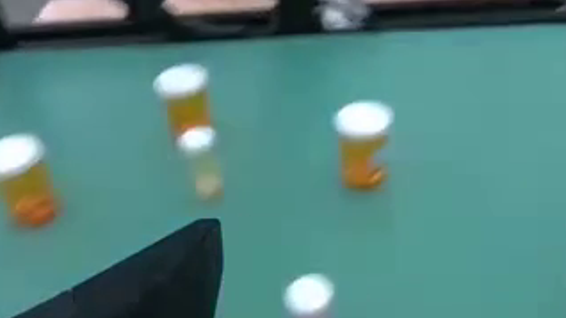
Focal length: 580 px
Prompt: Roughly how far is pixel (x=394, y=107) from pixel (x=91, y=302) in the actual scene in m? No need to be exact.
Response: 0.53

Prompt: Judging from the image, how far is pixel (x=239, y=279) from pixel (x=61, y=34) in m? No need to be exact.
Response: 0.45

Prompt: For this image, is pixel (x=394, y=107) less than 0.4 m away from the camera? Return a boolean.
Response: false

Prompt: i need the depth for pixel (x=61, y=34)
[m] No need to be exact.
Response: 0.73

Prompt: What's the range from the camera to pixel (x=239, y=279) in m? No need to be exact.
Response: 0.44

Prompt: In this picture, how far from the camera is pixel (x=408, y=119) in m? No need to be exact.
Response: 0.56

Prompt: Find the distance between pixel (x=408, y=119) and pixel (x=460, y=167). [m] No need to be exact.
Response: 0.08

Prompt: Tell me which of pixel (x=460, y=167) and pixel (x=533, y=86) is more distant from the lens.
Response: pixel (x=533, y=86)

